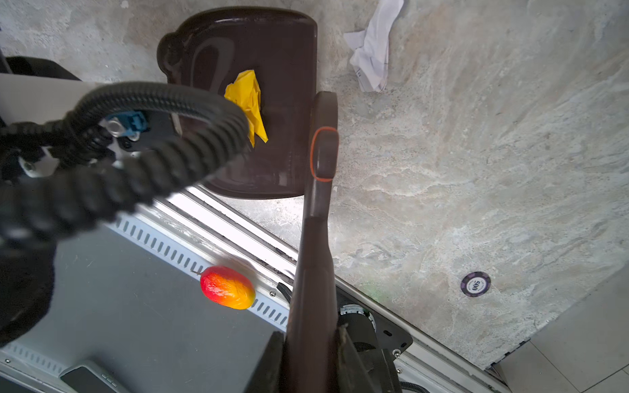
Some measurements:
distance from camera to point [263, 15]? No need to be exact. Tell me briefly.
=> Looks like 217 mm.
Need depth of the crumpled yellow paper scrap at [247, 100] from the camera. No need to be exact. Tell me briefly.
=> 221 mm.
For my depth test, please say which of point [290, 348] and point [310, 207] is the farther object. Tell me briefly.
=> Point [310, 207] lies farther out.
